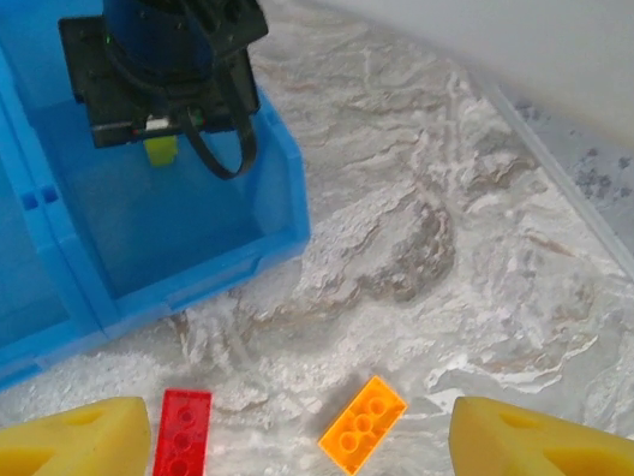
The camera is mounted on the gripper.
Q: From the camera's view, which side of the gripper is the long red block near column 184, row 428 not on, right or left?
A: Right.
Q: If the camera had to face the small lime green square brick near column 160, row 148 squarely, which way would it rotate, right or left?
A: Left.
Q: Would the centre of the photo get closer to the small lime green square brick near column 160, row 148 if the small lime green square brick near column 160, row 148 were nudged slightly leftward?
A: No.
